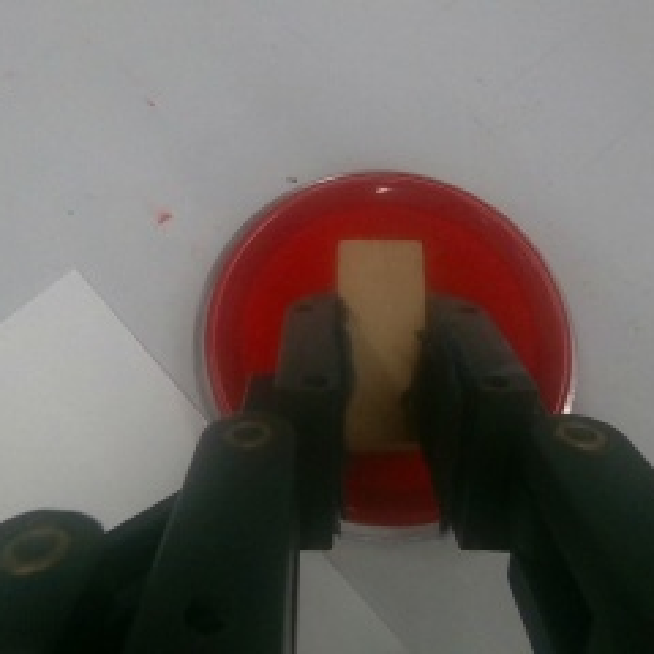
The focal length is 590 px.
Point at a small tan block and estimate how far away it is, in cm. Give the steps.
Position in the image: (382, 290)
Edges: (381, 241), (381, 450)
Size in the image = 450 - 241 = 209 px
Real size ≈ 3.5 cm
Distance from the camera = focal length × real size / size in the image = 590 × 3.5 / 209 = 9.9 cm
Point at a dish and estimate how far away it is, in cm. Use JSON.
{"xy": [257, 287], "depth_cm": 12.5}
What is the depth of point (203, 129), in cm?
15.2
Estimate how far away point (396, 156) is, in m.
0.152
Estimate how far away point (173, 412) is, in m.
0.129
